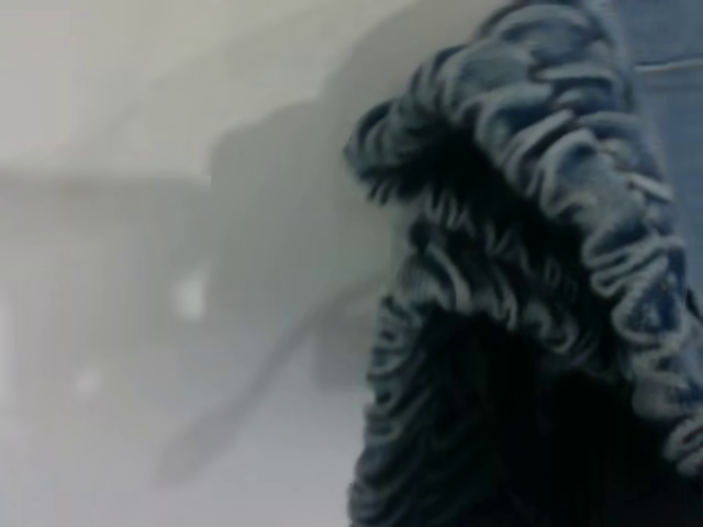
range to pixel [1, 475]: 166 mm
